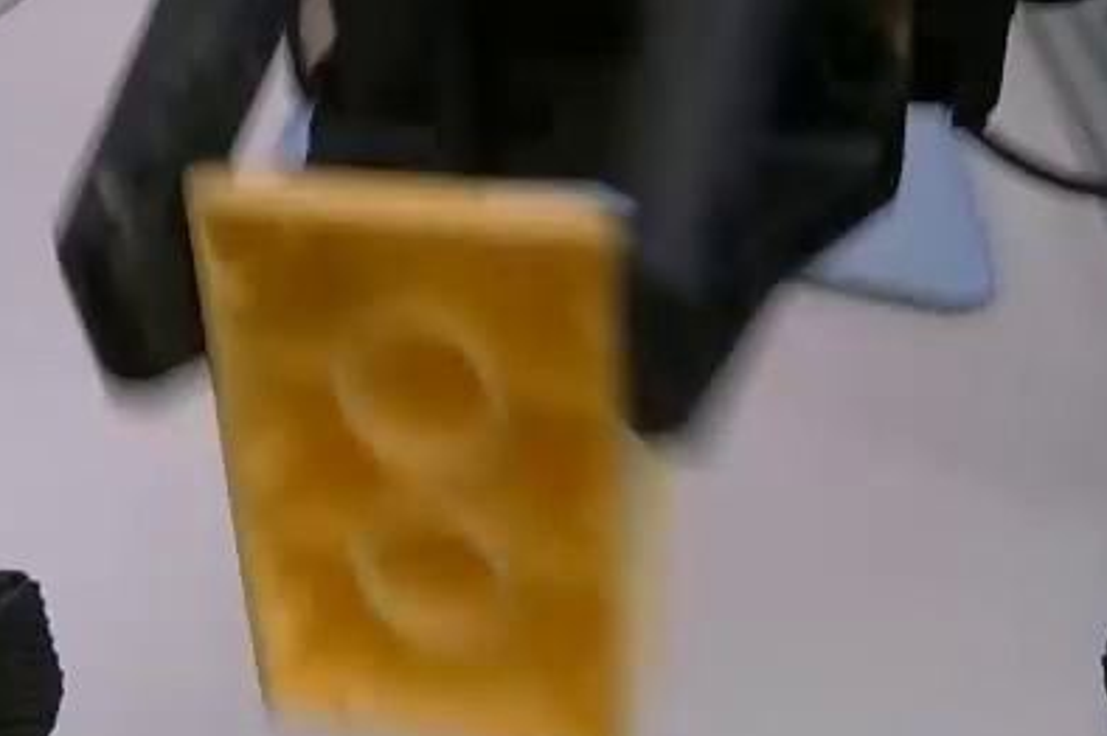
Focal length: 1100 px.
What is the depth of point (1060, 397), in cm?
51.8
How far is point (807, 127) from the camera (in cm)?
12.0
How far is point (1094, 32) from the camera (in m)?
0.80
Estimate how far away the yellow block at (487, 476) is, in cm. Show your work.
Actual size ≈ 2.9 cm
Edge pixels: (228, 476), (633, 476)
Size in the image = 633 - 228 = 405 px
Depth = focal length × actual size / size in the image = 1100 × 2.9 / 405 = 7.9 cm
